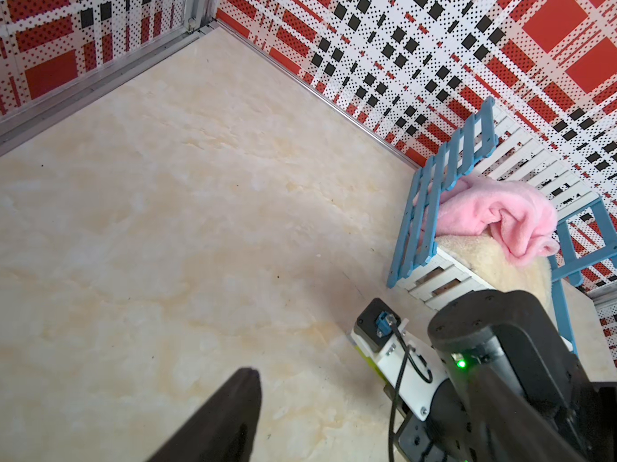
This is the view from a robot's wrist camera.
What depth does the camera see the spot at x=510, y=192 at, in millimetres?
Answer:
The spot at x=510, y=192 sits 406 mm from the camera.
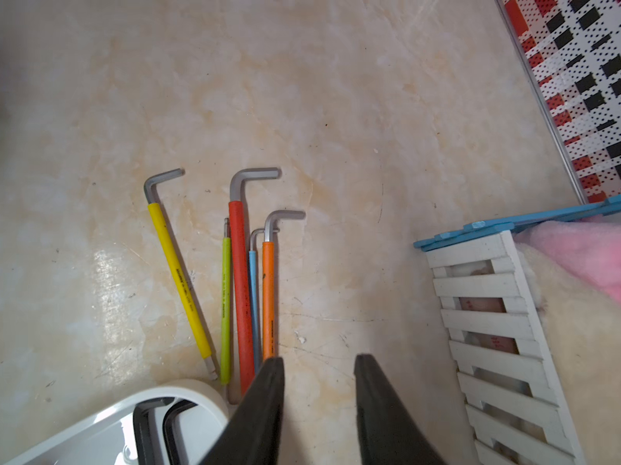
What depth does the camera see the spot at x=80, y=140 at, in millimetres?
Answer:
The spot at x=80, y=140 sits 251 mm from the camera.
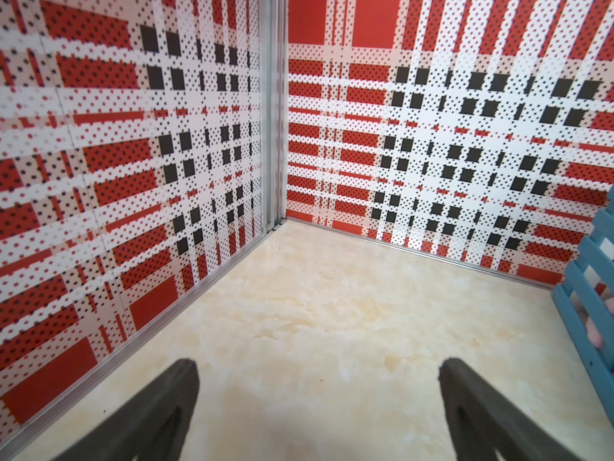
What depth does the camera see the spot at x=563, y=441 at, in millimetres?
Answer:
The spot at x=563, y=441 sits 220 mm from the camera.
